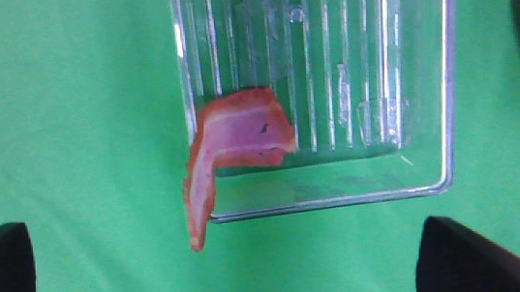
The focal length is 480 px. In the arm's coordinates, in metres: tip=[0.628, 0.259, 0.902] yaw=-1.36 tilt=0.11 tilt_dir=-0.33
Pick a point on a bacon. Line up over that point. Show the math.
Bacon: pixel (245, 130)
Spot straight below the gripper: (206, 111)
Error right in the picture ≈ 0.025 m
Error up in the picture ≈ -0.014 m
Picture right, in the arm's axes = (cos(yaw), sin(yaw)) = (cos(-1.36), sin(-1.36)) = (0.209, -0.978)
Picture up, in the arm's axes = (-sin(yaw), cos(yaw)) = (0.978, 0.209)
Move = error right × picture right + error up × picture up = 0.025 × (0.209, -0.978) + (-0.014) × (0.978, 0.209) = (-0.008, -0.027) m
Target = tip + move = (0.628, 0.259) + (-0.008, -0.027) = (0.620, 0.232) m
Distance to move = √((-0.008)² + (-0.027)²) = 0.028 m
Lined up before the move (within 0.02 m)? 0.028 ≥ 0.02, so no
